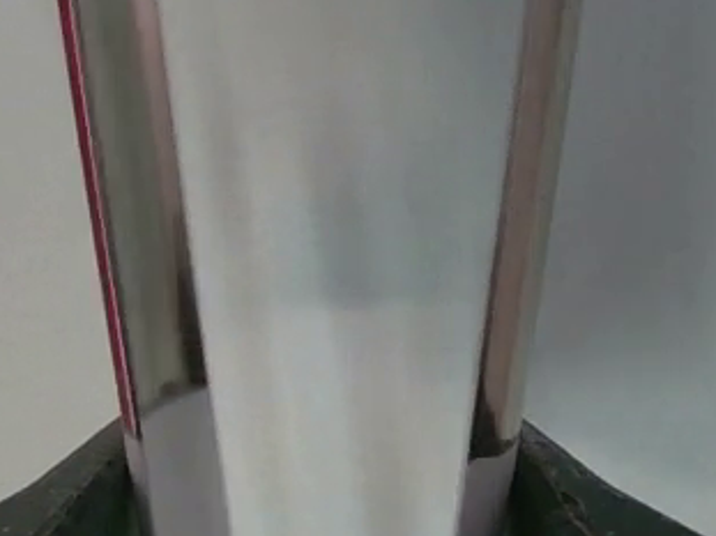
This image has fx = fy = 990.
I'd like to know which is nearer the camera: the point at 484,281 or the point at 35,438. the point at 484,281
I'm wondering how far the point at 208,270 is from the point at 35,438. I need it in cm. 5.7 centimetres
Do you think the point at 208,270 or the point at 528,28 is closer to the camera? the point at 528,28
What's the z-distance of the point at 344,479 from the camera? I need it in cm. 17.1 centimetres
